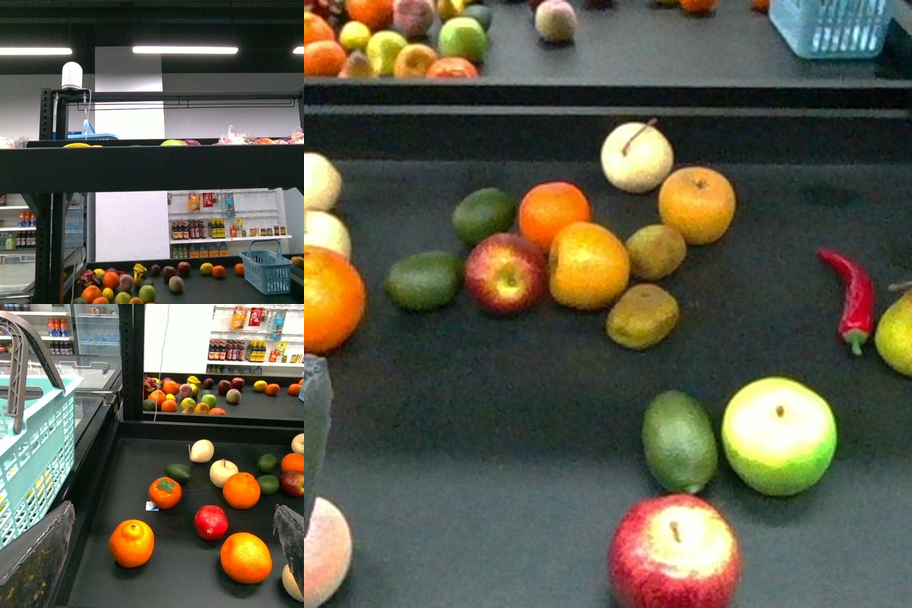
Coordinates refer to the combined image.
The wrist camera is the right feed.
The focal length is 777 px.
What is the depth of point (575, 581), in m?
0.525
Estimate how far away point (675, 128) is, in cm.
104.6
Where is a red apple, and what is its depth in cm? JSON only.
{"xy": [674, 564], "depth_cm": 47.2}
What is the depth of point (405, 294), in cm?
76.3
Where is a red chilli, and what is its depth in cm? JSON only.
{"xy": [851, 298], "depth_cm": 76.7}
